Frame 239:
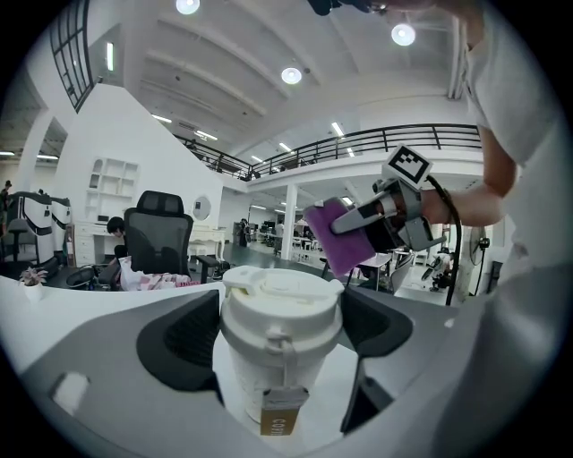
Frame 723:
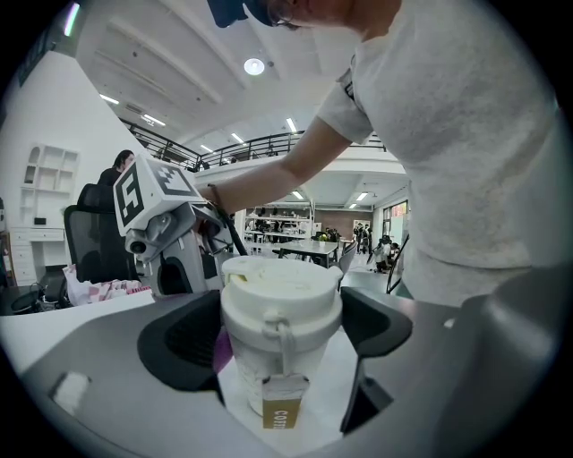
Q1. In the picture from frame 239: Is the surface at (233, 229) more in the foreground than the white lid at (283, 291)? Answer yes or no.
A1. No.

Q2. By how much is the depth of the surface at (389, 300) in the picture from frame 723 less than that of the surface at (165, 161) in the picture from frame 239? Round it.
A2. 209 cm.

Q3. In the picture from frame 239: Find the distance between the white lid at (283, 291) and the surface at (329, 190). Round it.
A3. 546 cm.

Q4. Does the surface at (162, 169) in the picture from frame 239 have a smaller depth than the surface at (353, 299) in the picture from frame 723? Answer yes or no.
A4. No.

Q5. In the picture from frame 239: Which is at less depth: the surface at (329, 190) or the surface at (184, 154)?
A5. The surface at (184, 154).

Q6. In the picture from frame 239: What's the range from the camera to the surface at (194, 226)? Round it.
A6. 272 cm.

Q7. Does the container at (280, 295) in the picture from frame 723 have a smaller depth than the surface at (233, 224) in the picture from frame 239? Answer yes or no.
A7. Yes.

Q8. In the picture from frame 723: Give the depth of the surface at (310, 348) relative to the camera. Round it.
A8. 8 cm.

